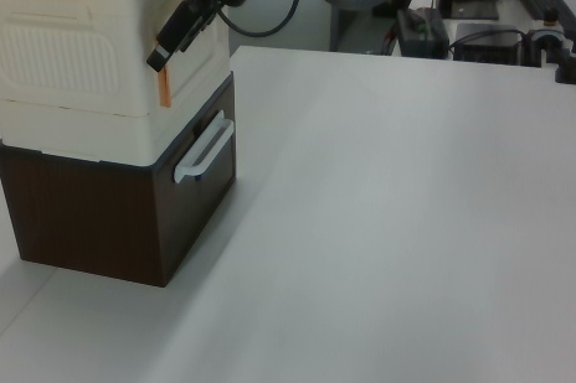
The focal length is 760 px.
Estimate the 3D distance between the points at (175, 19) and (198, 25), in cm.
4.4
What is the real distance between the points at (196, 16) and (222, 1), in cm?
4.0
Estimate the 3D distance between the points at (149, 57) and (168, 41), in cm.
5.3
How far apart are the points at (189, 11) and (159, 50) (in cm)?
7.4
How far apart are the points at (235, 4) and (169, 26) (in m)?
0.083
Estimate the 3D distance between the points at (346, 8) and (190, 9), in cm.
18.6
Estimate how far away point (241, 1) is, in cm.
90.2
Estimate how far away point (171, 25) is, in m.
0.891
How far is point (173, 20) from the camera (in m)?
0.887
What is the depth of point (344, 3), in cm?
77.8
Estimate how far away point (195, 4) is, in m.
0.893
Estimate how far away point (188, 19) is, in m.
0.880
